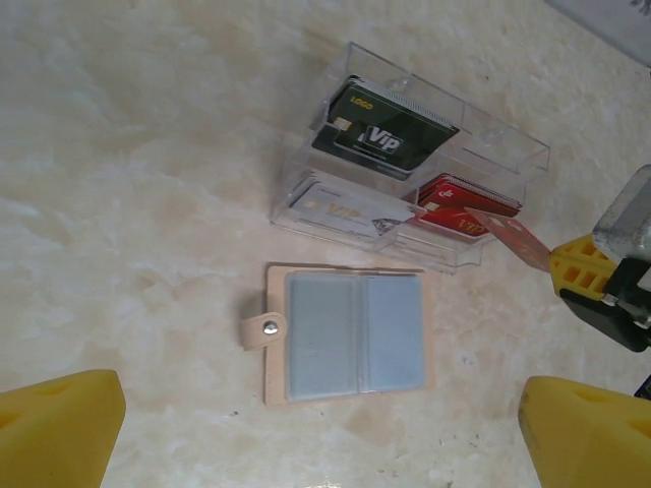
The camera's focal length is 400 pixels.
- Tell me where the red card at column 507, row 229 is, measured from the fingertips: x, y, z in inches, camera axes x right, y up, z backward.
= (5.3, 1.9, -7.5)
